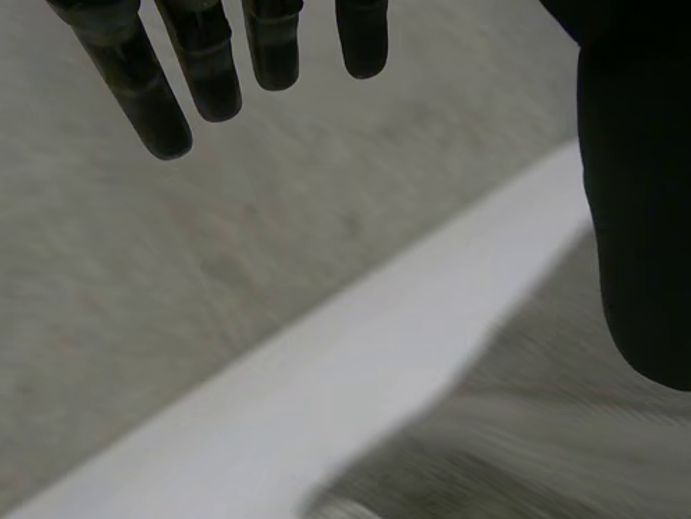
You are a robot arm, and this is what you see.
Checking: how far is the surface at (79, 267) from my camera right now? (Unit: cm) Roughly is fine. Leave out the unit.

60

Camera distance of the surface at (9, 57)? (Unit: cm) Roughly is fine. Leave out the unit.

59

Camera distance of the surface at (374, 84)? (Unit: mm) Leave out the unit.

769

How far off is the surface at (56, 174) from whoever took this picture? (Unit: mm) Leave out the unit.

598

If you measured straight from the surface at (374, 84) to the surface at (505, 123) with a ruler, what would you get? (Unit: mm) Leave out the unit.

243

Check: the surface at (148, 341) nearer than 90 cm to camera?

Yes.

